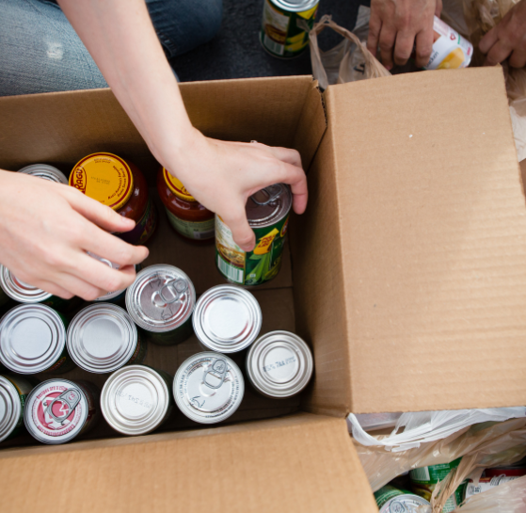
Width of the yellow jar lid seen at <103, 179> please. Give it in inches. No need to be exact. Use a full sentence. Side to side, the width of the yellow jar lid seen at <103, 179> is about 3 inches.
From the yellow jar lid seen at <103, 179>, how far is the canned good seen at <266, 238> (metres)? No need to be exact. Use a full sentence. The real-world distance between the yellow jar lid seen at <103, 179> and the canned good seen at <266, 238> is approximately 0.19 metres.
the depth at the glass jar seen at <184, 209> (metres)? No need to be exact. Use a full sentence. The glass jar seen at <184, 209> lies at roughly 0.62 metres from the camera.
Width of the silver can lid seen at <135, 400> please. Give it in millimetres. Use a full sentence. The breadth of the silver can lid seen at <135, 400> is about 73 millimetres.
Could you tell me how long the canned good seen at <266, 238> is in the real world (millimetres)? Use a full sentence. Judging from the image, the canned good seen at <266, 238> is about 117 millimetres long.
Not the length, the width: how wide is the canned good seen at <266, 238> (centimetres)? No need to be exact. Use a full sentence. In reality, the canned good seen at <266, 238> is 8 centimetres wide.
